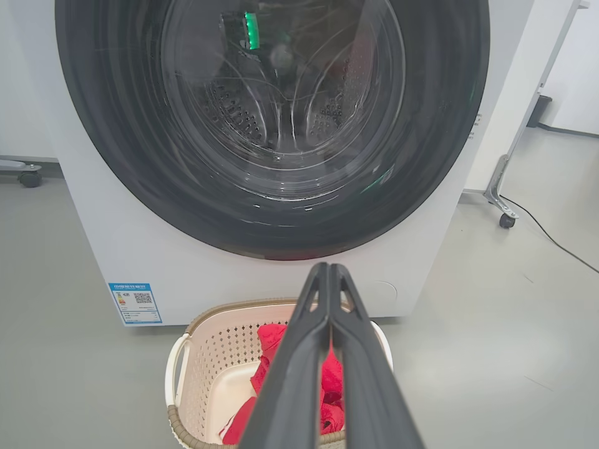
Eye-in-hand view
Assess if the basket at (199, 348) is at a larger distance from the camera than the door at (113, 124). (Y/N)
Y

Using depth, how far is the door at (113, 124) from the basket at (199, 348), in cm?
31.6 centimetres

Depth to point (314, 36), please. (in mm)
358 millimetres

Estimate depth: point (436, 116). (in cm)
35.3 centimetres

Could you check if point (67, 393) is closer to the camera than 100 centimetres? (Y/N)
Y

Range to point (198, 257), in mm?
487 millimetres

